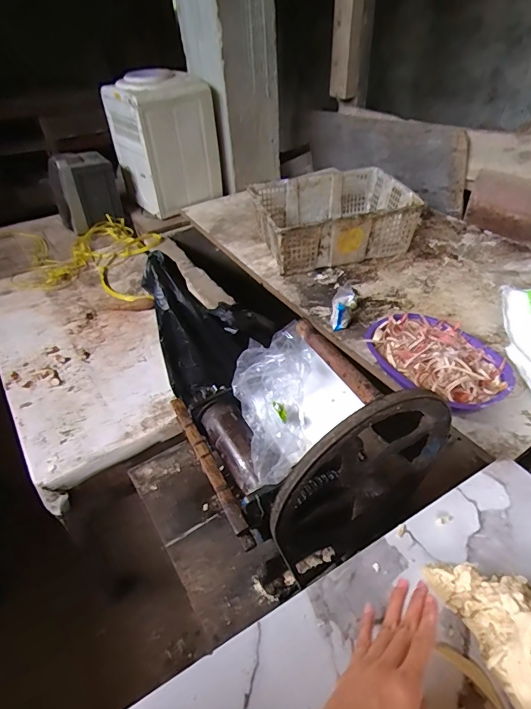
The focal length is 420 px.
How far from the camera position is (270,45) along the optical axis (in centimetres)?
150.4

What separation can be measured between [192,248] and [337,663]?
1468mm

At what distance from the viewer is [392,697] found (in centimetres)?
29.6

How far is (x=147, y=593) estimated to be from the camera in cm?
119.1

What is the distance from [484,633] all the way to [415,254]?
45.31 inches

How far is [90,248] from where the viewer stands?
1.50 meters

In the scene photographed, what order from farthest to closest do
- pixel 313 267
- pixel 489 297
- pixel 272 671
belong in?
pixel 313 267, pixel 489 297, pixel 272 671

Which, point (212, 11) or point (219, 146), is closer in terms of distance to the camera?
point (212, 11)

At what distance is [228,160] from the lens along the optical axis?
166.8 centimetres

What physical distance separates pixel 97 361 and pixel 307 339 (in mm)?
690

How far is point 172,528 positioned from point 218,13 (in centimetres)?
156.6

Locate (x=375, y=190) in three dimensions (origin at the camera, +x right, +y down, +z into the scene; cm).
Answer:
(38.7, -57.8, 147.3)

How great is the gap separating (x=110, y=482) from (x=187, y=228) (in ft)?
3.35

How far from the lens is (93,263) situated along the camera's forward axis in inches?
56.50

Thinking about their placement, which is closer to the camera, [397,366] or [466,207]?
[397,366]

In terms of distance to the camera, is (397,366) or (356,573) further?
(397,366)

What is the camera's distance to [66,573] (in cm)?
119.6

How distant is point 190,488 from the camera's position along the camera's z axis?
0.77 m

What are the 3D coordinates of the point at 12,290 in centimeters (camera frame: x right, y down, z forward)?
(-80.2, -20.2, 132.5)

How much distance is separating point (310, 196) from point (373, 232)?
312mm

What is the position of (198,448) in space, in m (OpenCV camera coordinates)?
(-0.090, 0.125, 0.555)

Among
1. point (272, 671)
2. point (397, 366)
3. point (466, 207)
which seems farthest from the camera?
point (466, 207)

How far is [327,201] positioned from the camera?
4.790ft
